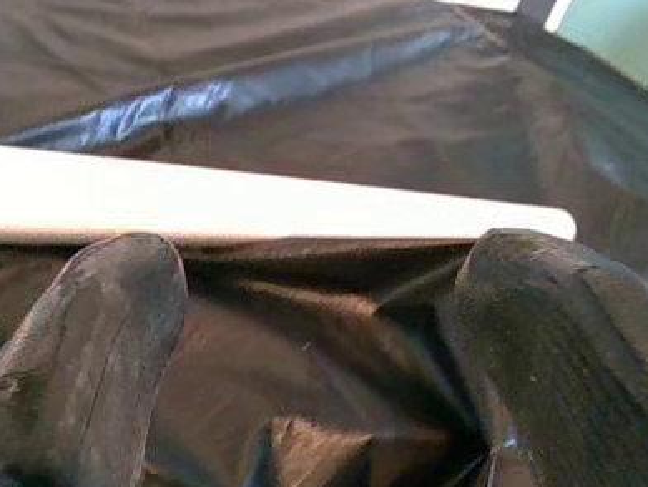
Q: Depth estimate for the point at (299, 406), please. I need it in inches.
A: 9.3 in.
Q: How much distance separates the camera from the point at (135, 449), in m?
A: 0.076 m.
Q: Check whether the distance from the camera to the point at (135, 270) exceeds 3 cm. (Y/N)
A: Y.
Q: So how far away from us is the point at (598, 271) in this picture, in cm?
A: 7.8 cm.
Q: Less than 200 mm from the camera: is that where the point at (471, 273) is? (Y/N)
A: Y.
